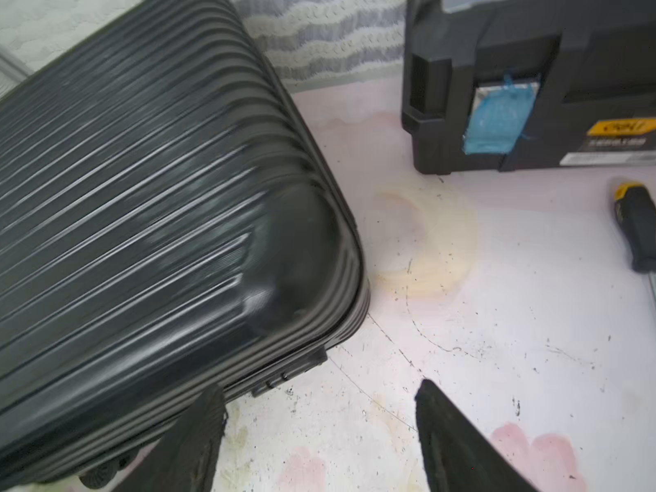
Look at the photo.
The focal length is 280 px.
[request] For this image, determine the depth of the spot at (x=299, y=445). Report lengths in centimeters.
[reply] 31.0 cm from the camera.
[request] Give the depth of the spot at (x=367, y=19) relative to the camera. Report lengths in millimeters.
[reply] Somewhere near 407 mm.
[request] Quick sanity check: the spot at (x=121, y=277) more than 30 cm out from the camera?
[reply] no
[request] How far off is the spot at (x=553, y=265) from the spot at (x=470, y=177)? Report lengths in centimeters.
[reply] roughly 12.8 cm
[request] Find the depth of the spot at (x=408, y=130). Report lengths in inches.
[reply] Around 11.3 in.
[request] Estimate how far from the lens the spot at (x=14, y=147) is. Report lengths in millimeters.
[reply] Estimated at 262 mm.
